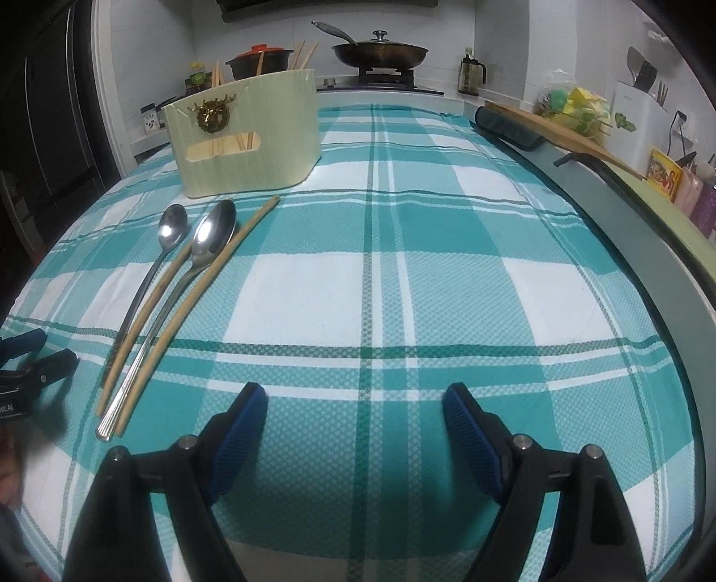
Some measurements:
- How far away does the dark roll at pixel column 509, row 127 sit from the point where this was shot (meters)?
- The camera is 0.33 meters from the dark roll at pixel column 509, row 127.
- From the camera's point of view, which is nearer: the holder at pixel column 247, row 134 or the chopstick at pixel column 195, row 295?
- The chopstick, it seems.
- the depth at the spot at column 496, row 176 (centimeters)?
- 28 centimeters, roughly.
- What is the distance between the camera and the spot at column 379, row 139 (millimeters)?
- Depth: 365 millimeters.
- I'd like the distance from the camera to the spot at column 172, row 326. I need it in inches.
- It's roughly 6 inches from the lens.
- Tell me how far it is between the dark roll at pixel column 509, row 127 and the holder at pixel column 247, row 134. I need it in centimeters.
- Close to 41 centimeters.
